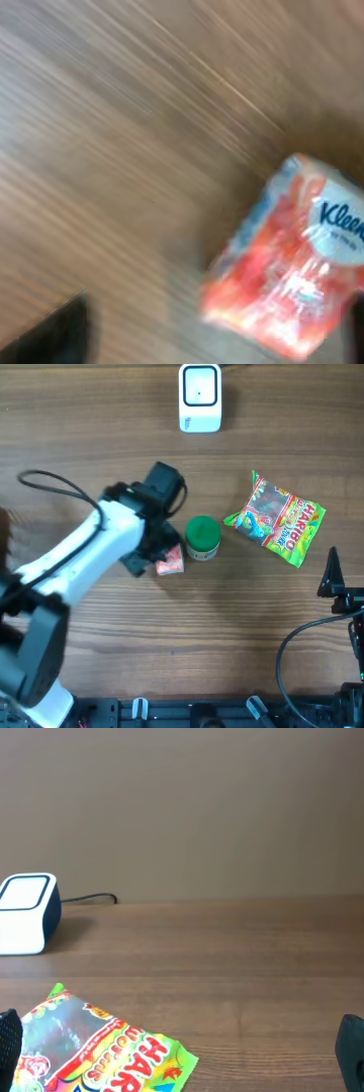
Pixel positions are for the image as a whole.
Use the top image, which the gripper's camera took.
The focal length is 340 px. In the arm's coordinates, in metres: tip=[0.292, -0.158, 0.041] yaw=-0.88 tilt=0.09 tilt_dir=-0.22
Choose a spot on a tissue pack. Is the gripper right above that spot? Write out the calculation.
Tissue pack: at (300, 259)
Spot straight below the gripper: (211, 221)
Gap right in the picture ≈ 0.030 m
Gap up in the picture ≈ 0.000 m
Picture right, in the arm's axes = (cos(yaw), sin(yaw)) = (cos(-0.88), sin(-0.88)) = (0.637, -0.771)
Picture up, in the arm's axes = (-sin(yaw), cos(yaw)) = (0.771, 0.637)
Move = gap right × picture right + gap up × picture up = 0.030 × (0.637, -0.771) + 0.000 × (0.771, 0.637) = (0.019, -0.023) m
Target = tip + move = (0.292, -0.158) + (0.019, -0.023) = (0.311, -0.181) m
Distance to move = √(0.019² + (-0.023)²) = 0.030 m
Lined up (within 0.02 m)? 0.030 ≥ 0.02, so no
